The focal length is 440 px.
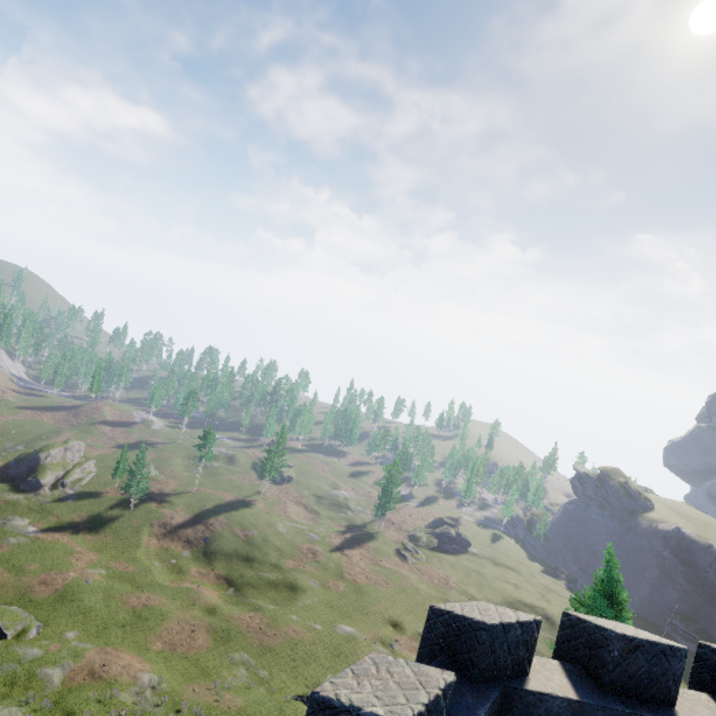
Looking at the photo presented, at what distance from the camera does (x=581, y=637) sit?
893 centimetres

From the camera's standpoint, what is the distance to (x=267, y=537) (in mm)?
72491

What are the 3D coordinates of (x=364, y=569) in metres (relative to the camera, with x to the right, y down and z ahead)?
(0.53, 32.88, 71.27)

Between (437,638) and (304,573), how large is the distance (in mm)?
63701

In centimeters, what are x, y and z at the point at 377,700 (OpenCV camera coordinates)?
(20, 398, 544)

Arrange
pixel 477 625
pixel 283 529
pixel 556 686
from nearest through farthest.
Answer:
pixel 477 625 < pixel 556 686 < pixel 283 529

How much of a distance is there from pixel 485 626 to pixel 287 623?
5243cm

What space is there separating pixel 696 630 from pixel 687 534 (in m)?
15.2

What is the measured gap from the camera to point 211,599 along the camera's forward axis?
54317 mm

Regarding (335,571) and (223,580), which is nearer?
(223,580)

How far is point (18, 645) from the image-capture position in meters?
36.1

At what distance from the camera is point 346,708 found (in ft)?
17.7

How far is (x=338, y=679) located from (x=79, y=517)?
71.5 meters

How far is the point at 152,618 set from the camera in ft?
153

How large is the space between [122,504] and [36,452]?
16051mm

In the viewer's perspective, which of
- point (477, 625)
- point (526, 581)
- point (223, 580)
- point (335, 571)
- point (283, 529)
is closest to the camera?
point (477, 625)

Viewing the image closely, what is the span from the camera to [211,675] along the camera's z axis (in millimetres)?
40721

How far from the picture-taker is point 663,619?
82.7 meters

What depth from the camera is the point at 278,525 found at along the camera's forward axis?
78135 millimetres

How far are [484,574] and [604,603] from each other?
6461cm

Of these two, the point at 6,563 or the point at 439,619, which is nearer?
the point at 439,619

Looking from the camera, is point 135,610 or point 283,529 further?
point 283,529

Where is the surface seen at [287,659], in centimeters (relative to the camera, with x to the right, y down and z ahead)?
(-743, 3047, 4637)
